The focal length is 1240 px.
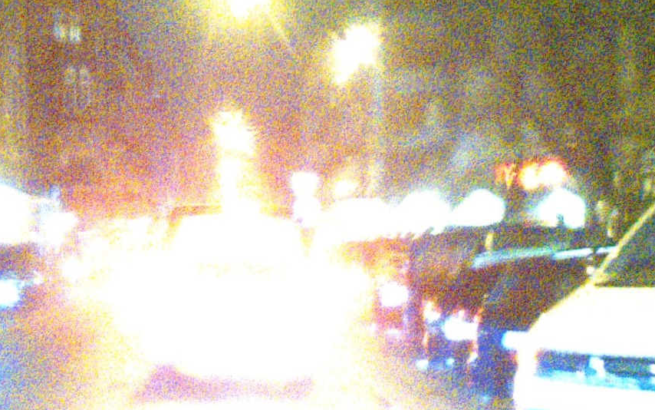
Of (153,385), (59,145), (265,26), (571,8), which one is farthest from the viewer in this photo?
(59,145)

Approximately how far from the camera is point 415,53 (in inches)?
2632

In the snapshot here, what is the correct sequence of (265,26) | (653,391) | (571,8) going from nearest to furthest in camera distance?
(653,391), (571,8), (265,26)

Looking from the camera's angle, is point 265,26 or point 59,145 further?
point 59,145

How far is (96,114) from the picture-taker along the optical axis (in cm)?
7162

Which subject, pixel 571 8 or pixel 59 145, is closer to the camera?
pixel 571 8

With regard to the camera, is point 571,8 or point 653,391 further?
point 571,8

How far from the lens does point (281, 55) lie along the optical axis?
122 feet

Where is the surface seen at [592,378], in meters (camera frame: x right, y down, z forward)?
(1.53, 0.96, 7.25)

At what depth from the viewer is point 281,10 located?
37.4 meters

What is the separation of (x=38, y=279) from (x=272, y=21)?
1355cm

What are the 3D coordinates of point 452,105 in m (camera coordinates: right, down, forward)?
(6.41, -4.86, 64.20)

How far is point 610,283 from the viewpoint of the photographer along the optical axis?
772 centimetres

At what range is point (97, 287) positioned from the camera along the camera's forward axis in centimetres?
3973

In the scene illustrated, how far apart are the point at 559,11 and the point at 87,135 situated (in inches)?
1779

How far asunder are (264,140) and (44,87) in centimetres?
3610

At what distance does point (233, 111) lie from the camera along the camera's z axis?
1474 inches

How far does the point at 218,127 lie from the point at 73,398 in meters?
25.9

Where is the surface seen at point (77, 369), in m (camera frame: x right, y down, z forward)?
(-3.07, 1.92, 15.01)

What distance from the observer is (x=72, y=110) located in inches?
2787

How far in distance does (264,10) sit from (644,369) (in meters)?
31.2

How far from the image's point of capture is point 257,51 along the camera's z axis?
122ft

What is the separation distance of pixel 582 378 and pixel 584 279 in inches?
35.4
